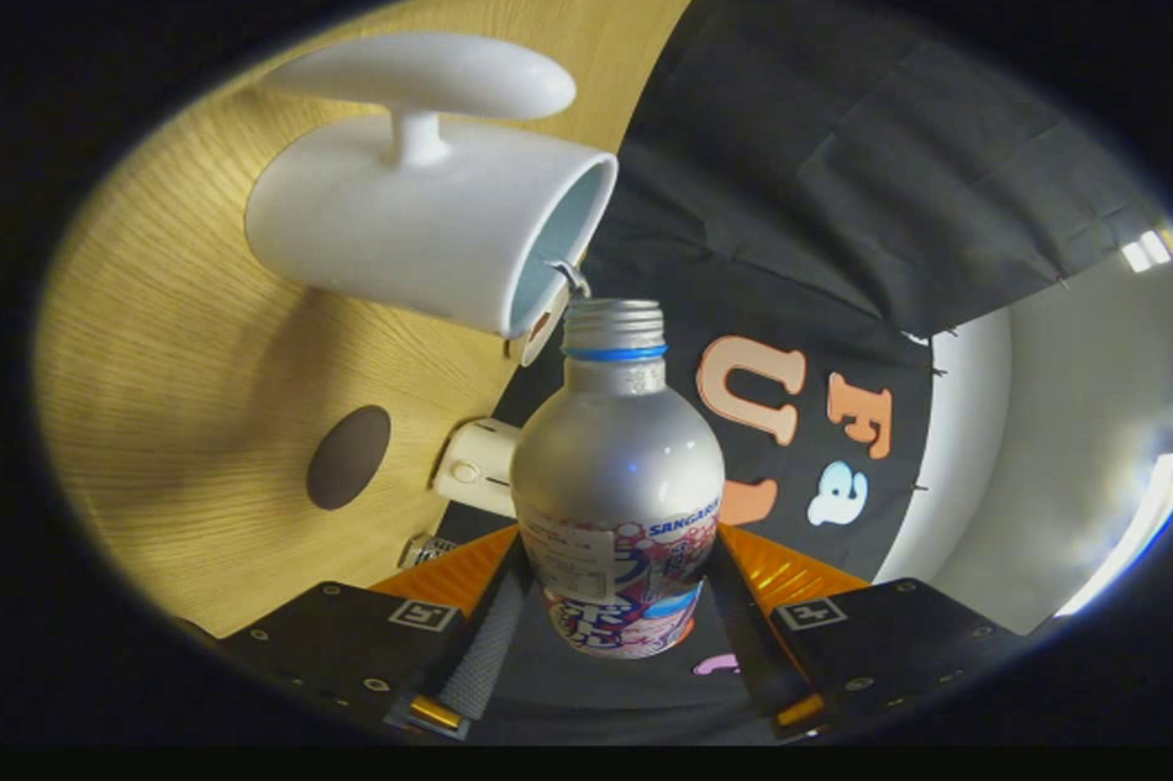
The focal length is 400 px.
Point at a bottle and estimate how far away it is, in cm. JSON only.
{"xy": [619, 480], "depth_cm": 9.3}
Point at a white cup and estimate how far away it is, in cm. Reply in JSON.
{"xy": [425, 221], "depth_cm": 8.0}
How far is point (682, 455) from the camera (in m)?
0.098
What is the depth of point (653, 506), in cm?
9.3
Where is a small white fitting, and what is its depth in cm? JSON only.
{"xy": [475, 465], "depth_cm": 50.9}
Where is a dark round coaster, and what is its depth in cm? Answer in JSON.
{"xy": [348, 457], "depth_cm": 24.4}
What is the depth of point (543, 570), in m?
0.111
